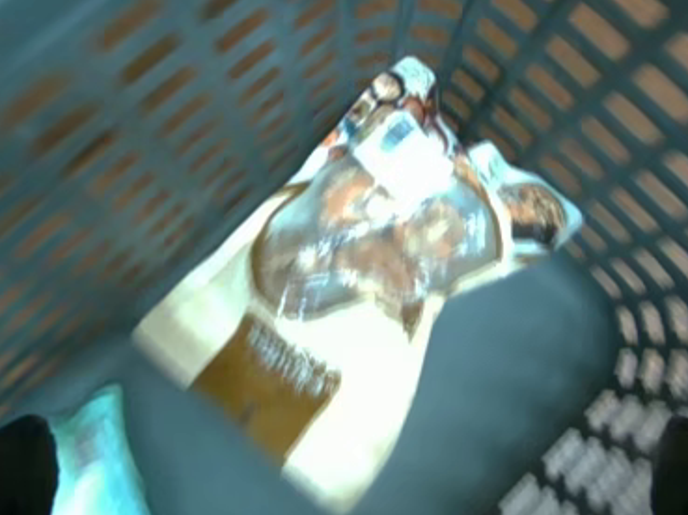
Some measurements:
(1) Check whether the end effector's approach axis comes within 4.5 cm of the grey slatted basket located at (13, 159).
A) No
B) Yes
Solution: A) No
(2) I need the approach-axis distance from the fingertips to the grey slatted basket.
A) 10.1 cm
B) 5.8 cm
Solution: A) 10.1 cm
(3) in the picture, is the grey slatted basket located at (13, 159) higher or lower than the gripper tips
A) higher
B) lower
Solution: A) higher
